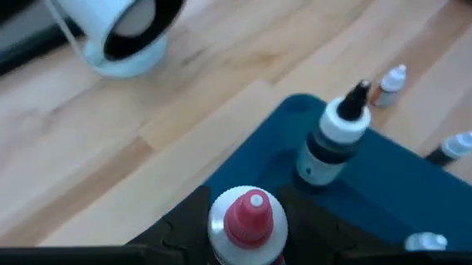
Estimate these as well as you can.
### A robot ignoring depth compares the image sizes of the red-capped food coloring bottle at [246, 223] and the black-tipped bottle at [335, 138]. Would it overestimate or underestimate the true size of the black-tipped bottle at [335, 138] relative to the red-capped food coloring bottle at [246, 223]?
underestimate

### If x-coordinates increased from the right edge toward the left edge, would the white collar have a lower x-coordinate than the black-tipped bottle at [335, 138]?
no

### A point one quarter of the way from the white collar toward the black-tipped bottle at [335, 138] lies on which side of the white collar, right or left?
right

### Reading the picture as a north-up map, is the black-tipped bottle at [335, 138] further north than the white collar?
yes

